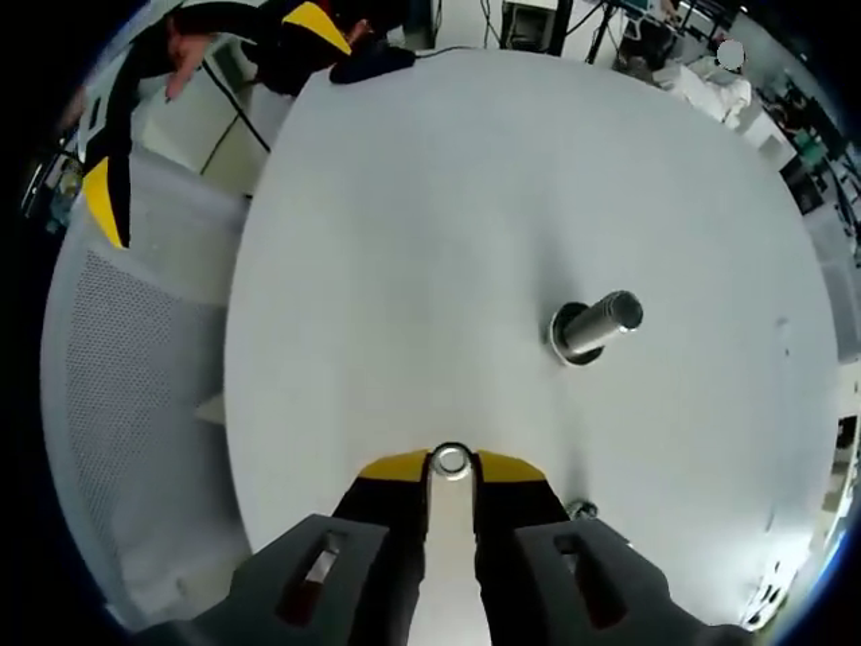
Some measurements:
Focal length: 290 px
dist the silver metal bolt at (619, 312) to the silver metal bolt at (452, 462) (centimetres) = 10
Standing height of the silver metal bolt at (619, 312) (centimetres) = 7
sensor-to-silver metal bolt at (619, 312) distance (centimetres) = 10
